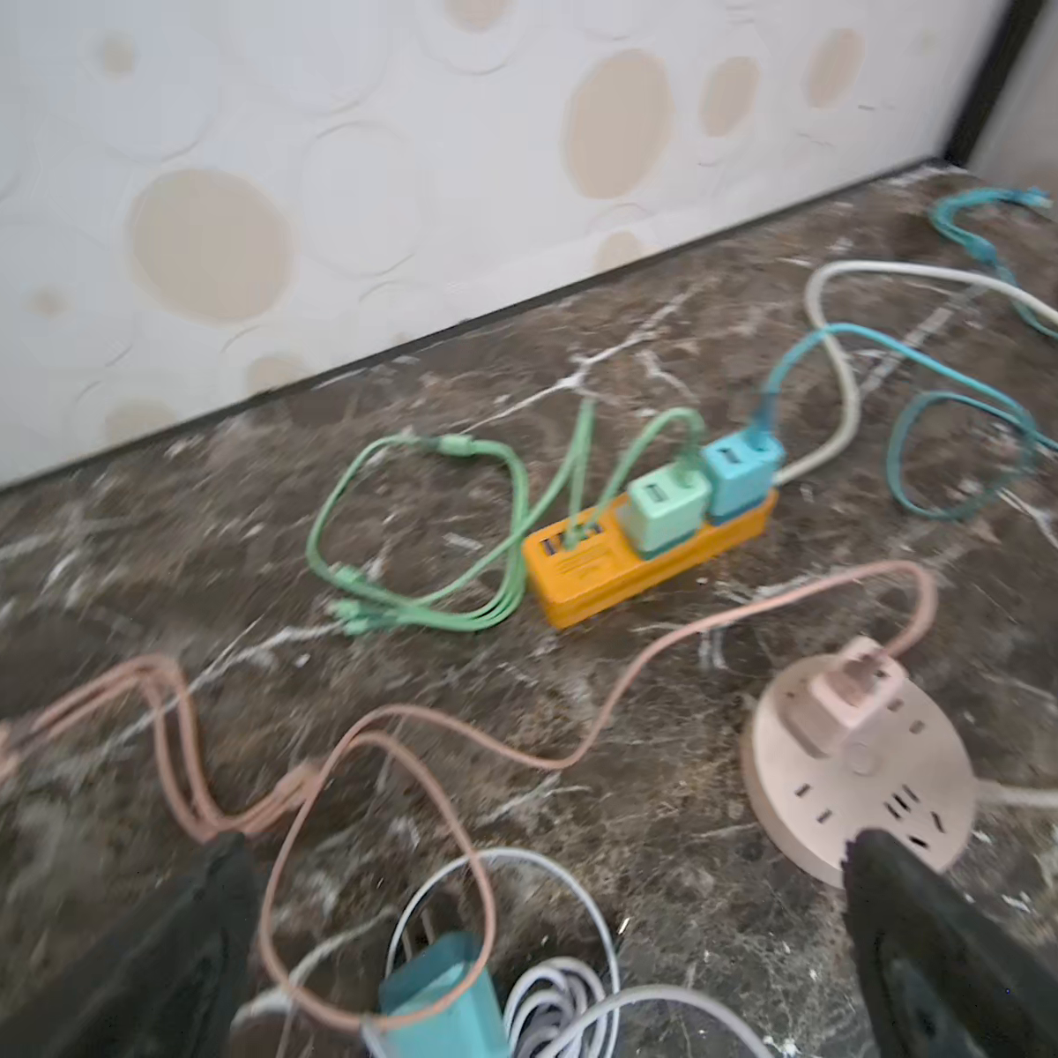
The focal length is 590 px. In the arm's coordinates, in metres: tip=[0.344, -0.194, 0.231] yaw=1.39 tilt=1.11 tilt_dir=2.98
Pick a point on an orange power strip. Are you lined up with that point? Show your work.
Orange power strip: pixel (588, 578)
Spot straight below the gripper: (558, 954)
Gap right in the picture: about 0.020 m
Gap up in the picture: about 0.167 m
Picture right, in the arm's axes = (cos(yaw), sin(yaw)) = (cos(1.39), sin(1.39)) = (0.180, 0.984)
Picture up, in the arm's axes = (-sin(yaw), cos(yaw)) = (-0.984, 0.180)
Move = gap right * picture right + gap up * picture up = 0.020 * (0.180, 0.984) + 0.167 * (-0.984, 0.180) = (-0.161, 0.050) m
Goal = tip + move = (0.344, -0.194) + (-0.161, 0.050) = (0.183, -0.144) m
Length of the move = sqrt((-0.161)^2 + 0.050^2) = 0.169 m
Lined up (within 0.02 m)? 0.169 >= 0.02, so no
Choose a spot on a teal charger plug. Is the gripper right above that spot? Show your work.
Teal charger plug: pixel (741, 460)
Spot straight below the gripper: (558, 954)
Gap right in the picture: about 0.105 m
Gap up in the picture: about 0.205 m
Picture right, in the arm's axes = (cos(yaw), sin(yaw)) = (cos(1.39), sin(1.39)) = (0.180, 0.984)
Picture up, in the arm's axes = (-sin(yaw), cos(yaw)) = (-0.984, 0.180)
Move = gap right * picture right + gap up * picture up = 0.105 * (0.180, 0.984) + 0.205 * (-0.984, 0.180) = (-0.183, 0.140) m
Goal = tip + move = (0.344, -0.194) + (-0.183, 0.140) = (0.161, -0.054) m
Length of the move = sqrt((-0.183)^2 + 0.140^2) = 0.230 m
Lined up (within 0.02 m)? 0.230 >= 0.02, so no
